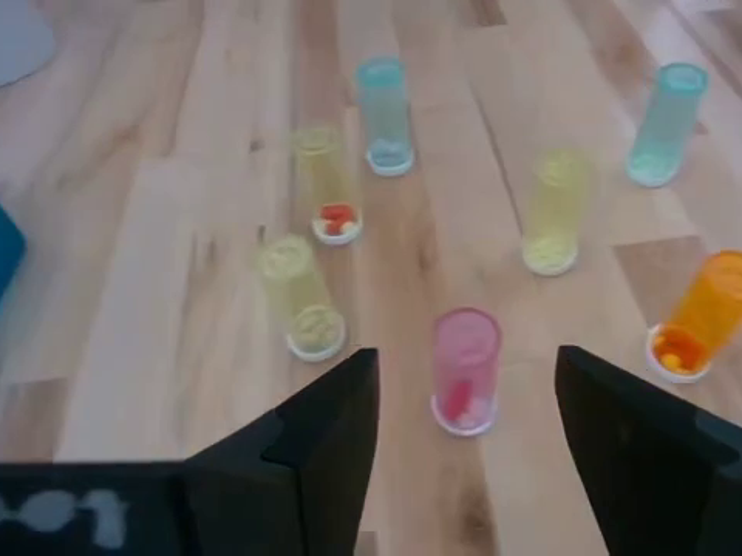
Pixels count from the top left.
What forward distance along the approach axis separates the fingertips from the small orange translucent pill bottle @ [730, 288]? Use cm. around 6.1 cm
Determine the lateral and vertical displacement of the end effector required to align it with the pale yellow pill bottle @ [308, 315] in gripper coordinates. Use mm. left by 60 mm; down by 29 mm
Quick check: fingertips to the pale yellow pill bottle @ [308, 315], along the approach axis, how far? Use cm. around 9.4 cm
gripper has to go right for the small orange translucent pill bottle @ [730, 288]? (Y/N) Y
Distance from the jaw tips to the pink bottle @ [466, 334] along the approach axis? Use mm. around 50 mm
